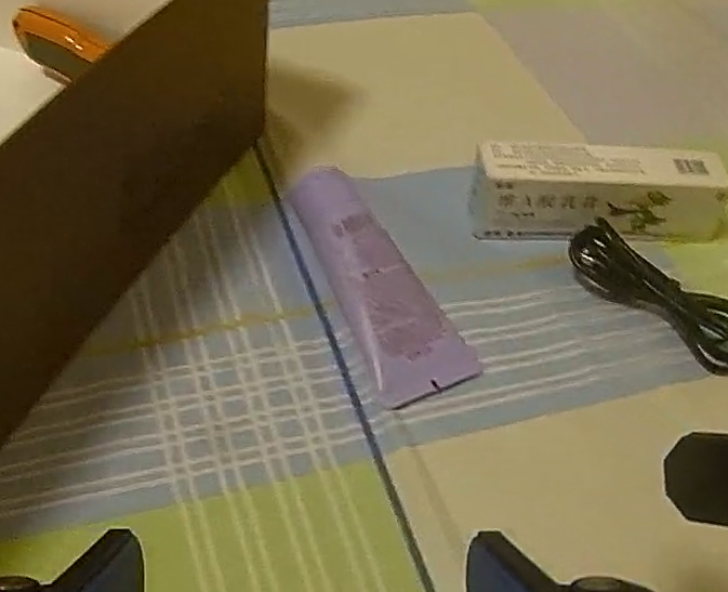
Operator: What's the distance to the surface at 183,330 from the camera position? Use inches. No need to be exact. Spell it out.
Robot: Thirteen inches
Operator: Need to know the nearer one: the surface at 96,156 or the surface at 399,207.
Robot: The surface at 96,156
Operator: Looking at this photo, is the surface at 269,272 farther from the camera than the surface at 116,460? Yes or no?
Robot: Yes
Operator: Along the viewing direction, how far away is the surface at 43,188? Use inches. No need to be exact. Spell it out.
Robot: Ten inches
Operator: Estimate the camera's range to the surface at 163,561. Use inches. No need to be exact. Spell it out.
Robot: Ten inches
